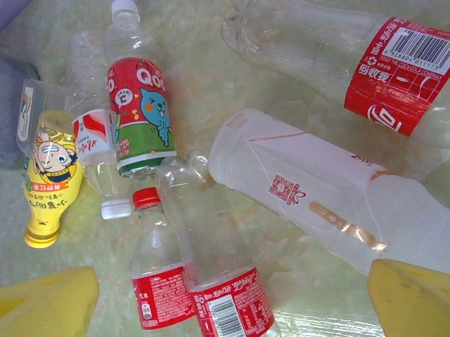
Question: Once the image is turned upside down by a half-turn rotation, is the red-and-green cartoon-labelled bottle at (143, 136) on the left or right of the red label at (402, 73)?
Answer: right

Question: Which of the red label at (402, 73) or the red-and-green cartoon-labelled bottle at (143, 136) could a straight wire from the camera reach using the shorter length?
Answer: the red label

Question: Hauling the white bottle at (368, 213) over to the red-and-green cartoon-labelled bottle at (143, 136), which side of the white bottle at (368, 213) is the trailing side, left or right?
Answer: right

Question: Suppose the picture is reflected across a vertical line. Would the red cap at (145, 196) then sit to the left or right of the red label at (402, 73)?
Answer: right

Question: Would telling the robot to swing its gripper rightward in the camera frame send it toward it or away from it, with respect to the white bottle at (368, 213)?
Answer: toward it

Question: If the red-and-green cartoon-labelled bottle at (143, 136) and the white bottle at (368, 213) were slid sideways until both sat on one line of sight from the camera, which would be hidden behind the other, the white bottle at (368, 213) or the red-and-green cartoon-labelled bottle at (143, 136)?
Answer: the red-and-green cartoon-labelled bottle

